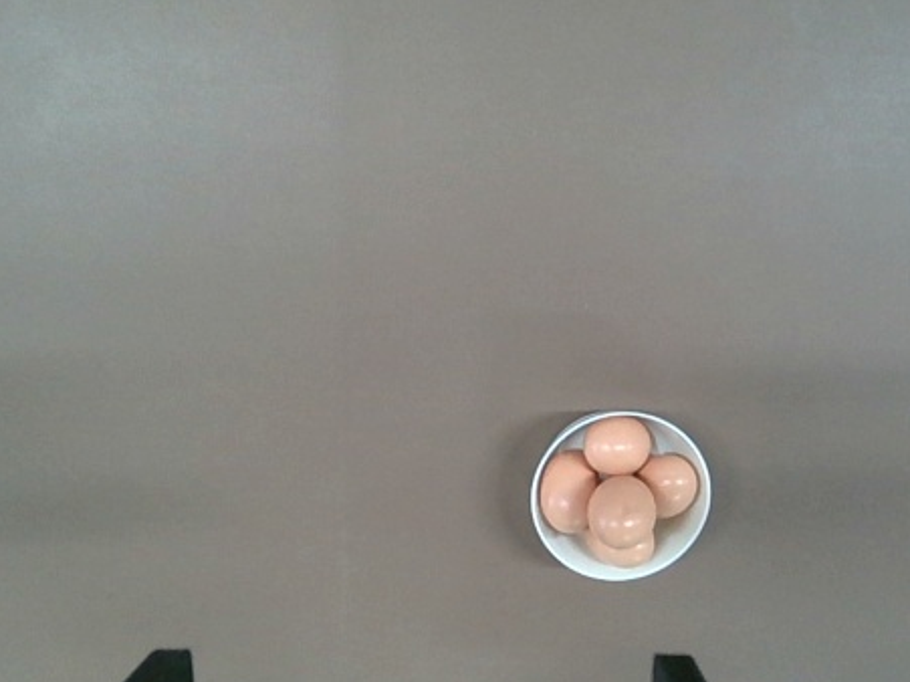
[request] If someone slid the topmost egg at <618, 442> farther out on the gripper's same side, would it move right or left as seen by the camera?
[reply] right
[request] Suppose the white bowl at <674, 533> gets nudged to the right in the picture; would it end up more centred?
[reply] no
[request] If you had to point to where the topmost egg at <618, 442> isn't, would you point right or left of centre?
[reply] left
